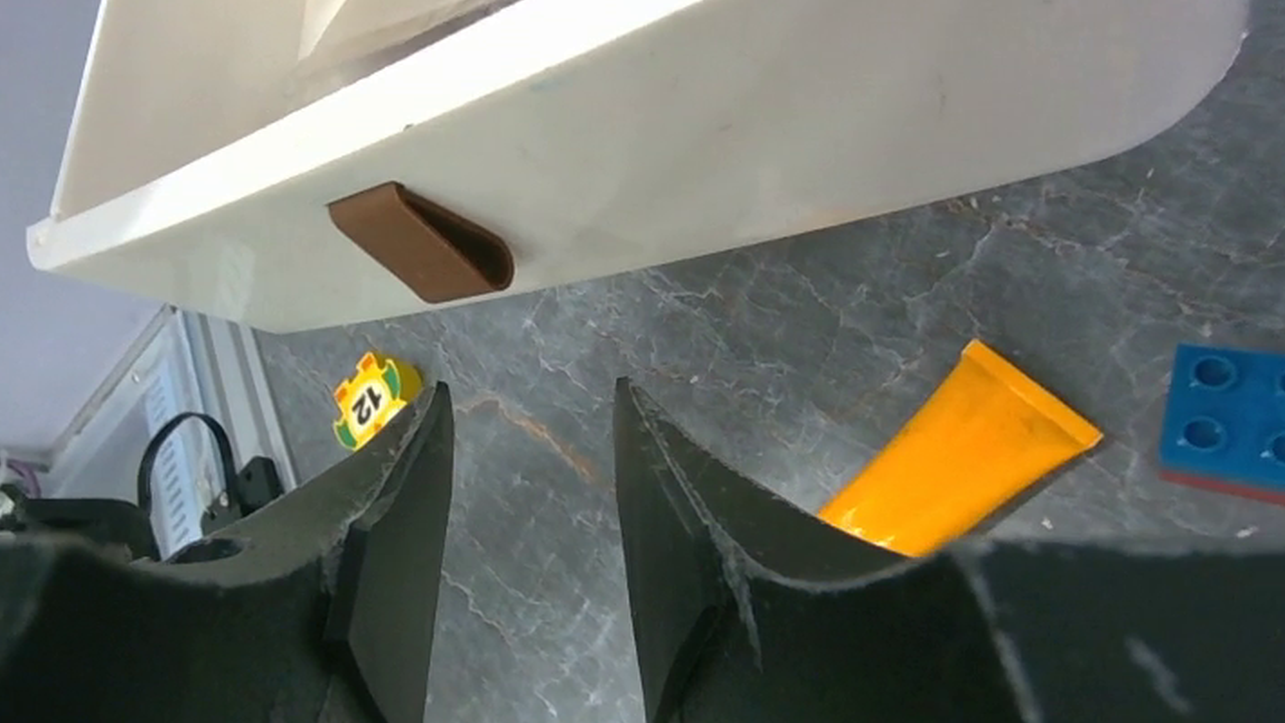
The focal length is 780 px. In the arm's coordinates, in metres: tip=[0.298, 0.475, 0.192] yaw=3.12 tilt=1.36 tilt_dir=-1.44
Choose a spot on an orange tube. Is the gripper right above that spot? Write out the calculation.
Orange tube: pixel (993, 432)
Where the gripper would land: (819, 523)
Error right in the picture ≈ 0.064 m
Error up in the picture ≈ 0.019 m
Picture right, in the arm's axes = (cos(yaw), sin(yaw)) = (cos(3.12), sin(3.12)) = (-1.000, 0.022)
Picture up, in the arm's axes = (-sin(yaw), cos(yaw)) = (-0.022, -1.000)
Move = error right * picture right + error up * picture up = 0.064 * (-1.000, 0.022) + 0.019 * (-0.022, -1.000) = (-0.064, -0.018) m
Target = tip + move = (0.298, 0.475) + (-0.064, -0.018) = (0.234, 0.457) m
Distance to move = sqrt((-0.064)^2 + (-0.018)^2) = 0.066 m
Lined up (within 0.02 m)? 0.066 >= 0.02, so no
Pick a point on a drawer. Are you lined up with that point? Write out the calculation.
Drawer: pixel (877, 44)
Where the gripper would land: (819, 523)
Error right in the picture ≈ 0.075 m
Error up in the picture ≈ 0.028 m
Picture right, in the arm's axes = (cos(yaw), sin(yaw)) = (cos(3.12), sin(3.12)) = (-1.000, 0.022)
Picture up, in the arm's axes = (-sin(yaw), cos(yaw)) = (-0.022, -1.000)
Move = error right * picture right + error up * picture up = 0.075 * (-1.000, 0.022) + 0.028 * (-0.022, -1.000) = (-0.076, -0.026) m
Target = tip + move = (0.298, 0.475) + (-0.076, -0.026) = (0.222, 0.449) m
Distance to move = sqrt((-0.076)^2 + (-0.026)^2) = 0.080 m
Lined up (within 0.02 m)? 0.080 >= 0.02, so no
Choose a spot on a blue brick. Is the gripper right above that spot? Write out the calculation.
Blue brick: pixel (1238, 396)
Where the gripper would land: (819, 523)
Error right in the picture ≈ 0.120 m
Error up in the picture ≈ 0.015 m
Picture right, in the arm's axes = (cos(yaw), sin(yaw)) = (cos(3.12), sin(3.12)) = (-1.000, 0.022)
Picture up, in the arm's axes = (-sin(yaw), cos(yaw)) = (-0.022, -1.000)
Move = error right * picture right + error up * picture up = 0.120 * (-1.000, 0.022) + 0.015 * (-0.022, -1.000) = (-0.120, -0.012) m
Target = tip + move = (0.298, 0.475) + (-0.120, -0.012) = (0.178, 0.463) m
Distance to move = sqrt((-0.120)^2 + (-0.012)^2) = 0.121 m
Lined up (within 0.02 m)? 0.121 >= 0.02, so no
